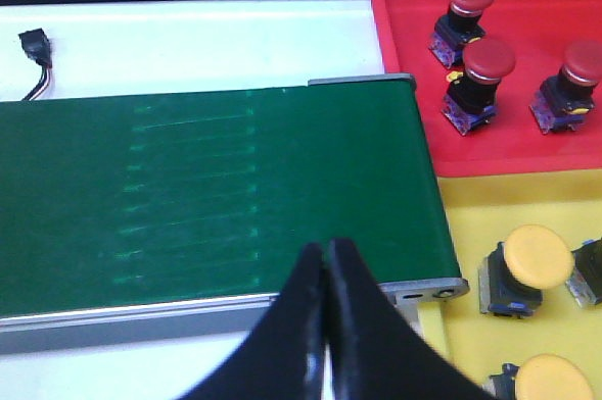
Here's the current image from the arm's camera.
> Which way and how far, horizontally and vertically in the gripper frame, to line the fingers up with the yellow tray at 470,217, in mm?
Aligning the claw with the yellow tray at 470,217 in the gripper's own frame takes 106 mm right and 116 mm down.
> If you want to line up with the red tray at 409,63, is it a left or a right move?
To reach the red tray at 409,63, the hand has to go right.
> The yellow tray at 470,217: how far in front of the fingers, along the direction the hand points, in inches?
In the pointing direction, the distance still to close between the jaws and the yellow tray at 470,217 is 9.4 in.
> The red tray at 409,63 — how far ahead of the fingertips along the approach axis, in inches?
The approach-axis offset between the TCP and the red tray at 409,63 is 14.5 in.
